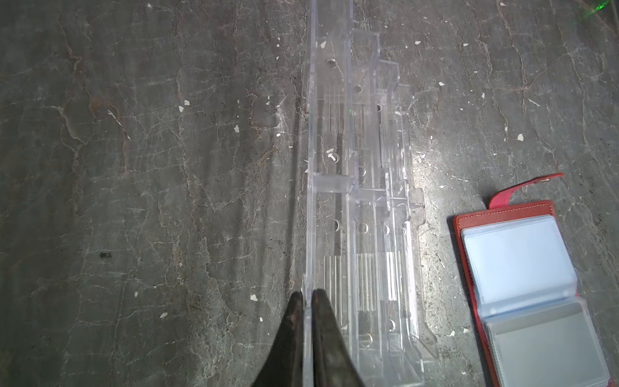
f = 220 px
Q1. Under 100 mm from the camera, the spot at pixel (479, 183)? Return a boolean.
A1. false

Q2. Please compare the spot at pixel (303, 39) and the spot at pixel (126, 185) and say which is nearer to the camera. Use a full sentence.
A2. Of the spot at pixel (126, 185) and the spot at pixel (303, 39), the one nearer the lens is the spot at pixel (126, 185).

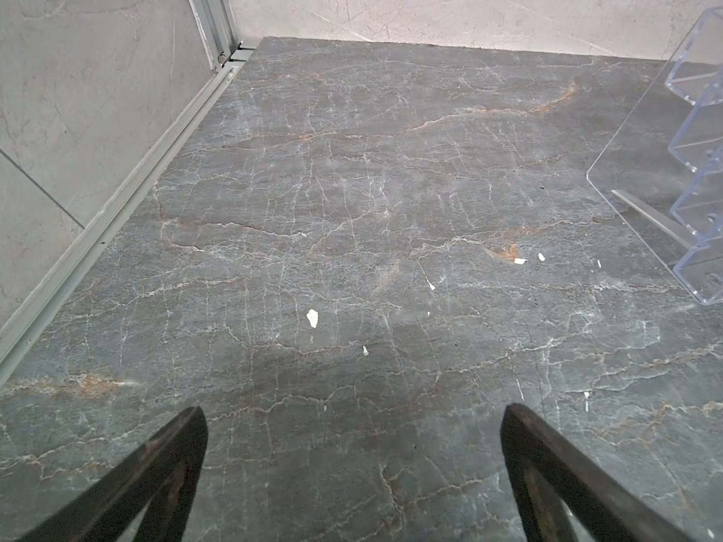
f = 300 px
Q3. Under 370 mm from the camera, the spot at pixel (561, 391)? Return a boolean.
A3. true

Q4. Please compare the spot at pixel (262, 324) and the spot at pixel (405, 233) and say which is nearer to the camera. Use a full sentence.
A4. Of the spot at pixel (405, 233) and the spot at pixel (262, 324), the one nearer the lens is the spot at pixel (262, 324).

